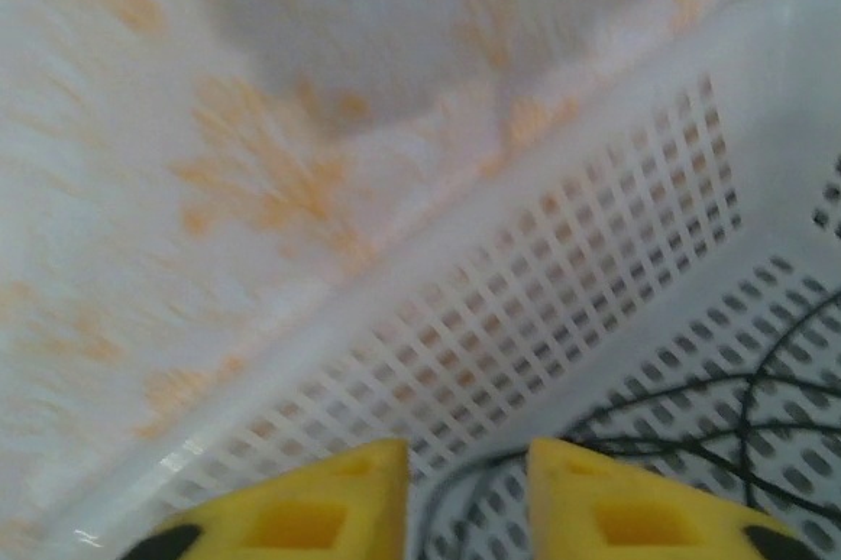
Fingertips to the white basket near (608, 258), what's the distance?
[A] 52.4 centimetres
[B] 28.4 centimetres
[C] 15.4 centimetres
[D] 96.6 centimetres
C

